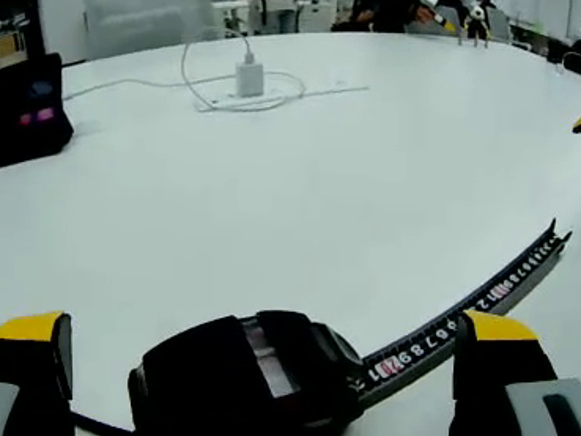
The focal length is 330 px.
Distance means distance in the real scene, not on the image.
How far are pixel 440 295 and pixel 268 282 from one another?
0.123 meters

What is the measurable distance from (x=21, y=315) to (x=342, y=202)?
287mm

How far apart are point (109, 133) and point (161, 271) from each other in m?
0.291

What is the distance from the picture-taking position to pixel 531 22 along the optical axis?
3.480 metres

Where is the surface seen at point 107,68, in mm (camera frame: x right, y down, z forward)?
(-496, -389, 739)

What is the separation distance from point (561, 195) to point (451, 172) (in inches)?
6.02

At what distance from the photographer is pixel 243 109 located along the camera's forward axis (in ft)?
1.553

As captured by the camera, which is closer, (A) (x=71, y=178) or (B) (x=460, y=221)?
(B) (x=460, y=221)

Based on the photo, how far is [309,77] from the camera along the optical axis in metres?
0.621

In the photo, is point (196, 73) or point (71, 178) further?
point (196, 73)

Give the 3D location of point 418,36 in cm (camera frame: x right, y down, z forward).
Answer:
(56.8, -76.1, 121.9)

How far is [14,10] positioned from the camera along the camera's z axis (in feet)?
9.646

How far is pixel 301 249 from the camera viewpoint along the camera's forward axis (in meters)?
0.257

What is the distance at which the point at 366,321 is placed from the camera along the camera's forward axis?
207 mm

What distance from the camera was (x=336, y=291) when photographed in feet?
0.743

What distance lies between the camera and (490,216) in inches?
11.17

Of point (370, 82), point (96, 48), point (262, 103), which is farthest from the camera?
point (96, 48)

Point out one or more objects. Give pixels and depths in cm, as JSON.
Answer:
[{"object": "blade", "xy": [487, 293], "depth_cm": 20.0}, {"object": "case", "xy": [251, 387], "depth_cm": 8.6}]
